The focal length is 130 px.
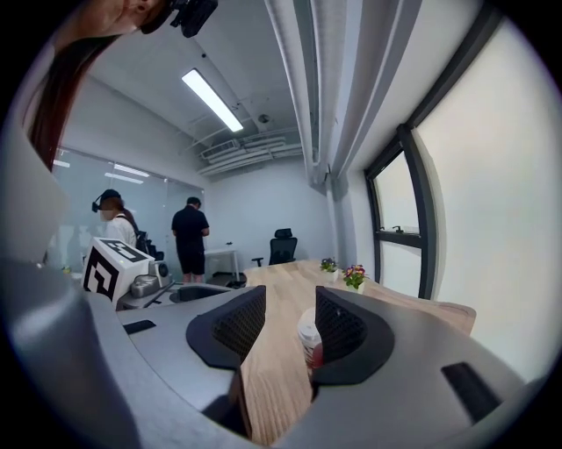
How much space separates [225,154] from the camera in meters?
2.706

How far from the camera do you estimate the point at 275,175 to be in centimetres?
305.7

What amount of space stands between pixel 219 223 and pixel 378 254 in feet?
11.486

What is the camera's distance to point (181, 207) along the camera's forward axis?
2565mm

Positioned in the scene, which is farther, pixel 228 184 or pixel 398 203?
pixel 228 184

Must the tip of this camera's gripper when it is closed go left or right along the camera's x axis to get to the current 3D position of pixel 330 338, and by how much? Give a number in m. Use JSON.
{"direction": "right", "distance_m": 0.041}

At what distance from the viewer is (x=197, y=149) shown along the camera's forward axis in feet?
9.563

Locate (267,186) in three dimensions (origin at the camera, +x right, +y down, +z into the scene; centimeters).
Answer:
(-45.5, -87.5, 308.0)

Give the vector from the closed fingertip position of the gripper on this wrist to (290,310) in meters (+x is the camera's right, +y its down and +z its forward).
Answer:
(0.024, 0.336, 0.413)

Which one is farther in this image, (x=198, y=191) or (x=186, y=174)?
(x=198, y=191)

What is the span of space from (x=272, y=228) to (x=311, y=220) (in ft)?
2.909

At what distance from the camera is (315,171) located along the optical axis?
7.333 ft

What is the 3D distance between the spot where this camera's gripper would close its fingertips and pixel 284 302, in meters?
0.604

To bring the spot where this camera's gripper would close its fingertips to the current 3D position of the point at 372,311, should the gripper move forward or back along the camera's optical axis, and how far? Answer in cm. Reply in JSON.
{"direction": "back", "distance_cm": 4.6}

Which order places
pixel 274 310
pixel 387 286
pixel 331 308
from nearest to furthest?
pixel 331 308 → pixel 274 310 → pixel 387 286

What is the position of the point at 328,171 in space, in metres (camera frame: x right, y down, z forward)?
(0.793, -0.963, 2.318)

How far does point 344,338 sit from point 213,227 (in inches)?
150.21

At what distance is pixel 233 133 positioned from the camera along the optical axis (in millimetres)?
2667

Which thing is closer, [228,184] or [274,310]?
[274,310]

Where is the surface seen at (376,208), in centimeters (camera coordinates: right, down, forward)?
(114.3, -18.5, 149.2)

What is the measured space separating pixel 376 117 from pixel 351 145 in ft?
2.020

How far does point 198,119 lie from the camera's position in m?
1.973

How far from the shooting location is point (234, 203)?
322.4 cm

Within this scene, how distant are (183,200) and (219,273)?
210.9 cm

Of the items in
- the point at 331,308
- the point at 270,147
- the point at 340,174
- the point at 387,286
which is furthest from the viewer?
the point at 270,147

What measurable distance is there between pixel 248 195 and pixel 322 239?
6.734 feet

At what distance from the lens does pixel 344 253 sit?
7.510 ft
